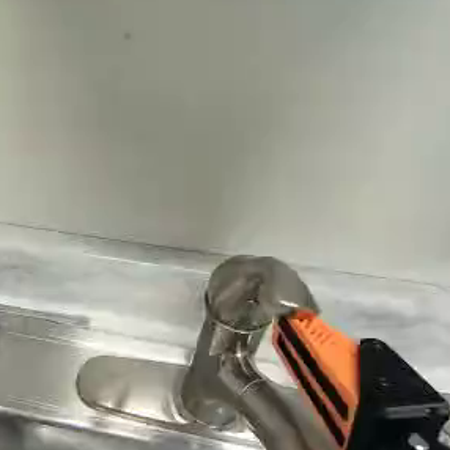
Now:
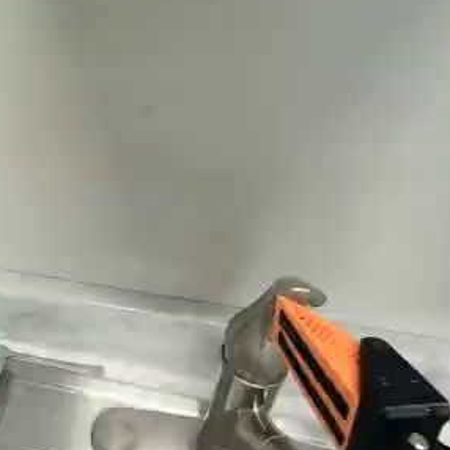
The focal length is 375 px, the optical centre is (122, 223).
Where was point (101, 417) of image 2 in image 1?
[88, 366]
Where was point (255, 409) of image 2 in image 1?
[238, 355]
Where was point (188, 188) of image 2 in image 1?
[173, 127]
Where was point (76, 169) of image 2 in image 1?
[51, 108]
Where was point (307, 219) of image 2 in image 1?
[301, 160]
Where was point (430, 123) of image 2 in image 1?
[440, 47]
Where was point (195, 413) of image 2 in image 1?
[181, 359]
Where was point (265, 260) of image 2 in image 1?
[254, 205]
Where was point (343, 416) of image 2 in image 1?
on the gripper
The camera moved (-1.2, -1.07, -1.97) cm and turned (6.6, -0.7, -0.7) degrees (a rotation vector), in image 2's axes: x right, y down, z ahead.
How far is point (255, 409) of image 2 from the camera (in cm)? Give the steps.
In image 1: (238, 355)
Lens distortion: small
Without the rotation = (238, 355) rotated by (-6.6, 0.7, 0.7) degrees = (247, 408)
Parallax in x = 247 − 255 = -8 px, too small to triangulate
Estimated depth ≈ 26.8 cm
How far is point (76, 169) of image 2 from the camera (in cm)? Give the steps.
In image 1: (51, 108)
Lens distortion: small
Without the rotation = (51, 108) rotated by (-6.6, 0.7, 0.7) degrees = (59, 153)
Parallax in x = 59 − 76 = -17 px
Pixels from centre = 59 − 122 = -63 px
Depth = (focal length × move right − pixels from centre × move ahead) ÷ parallax = (375 × (-1.2) − (-63) × (-1.97)) ÷ (-17) = (-450 − 124.11) ÷ (-17) = -574.11 ÷ (-17) = 33.8 cm
